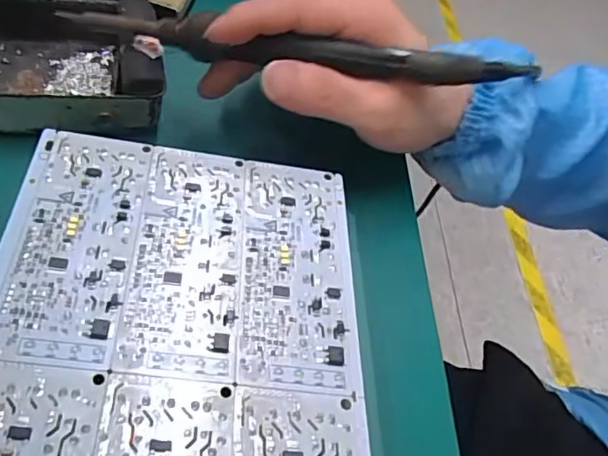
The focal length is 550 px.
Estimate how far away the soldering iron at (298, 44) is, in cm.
25.3
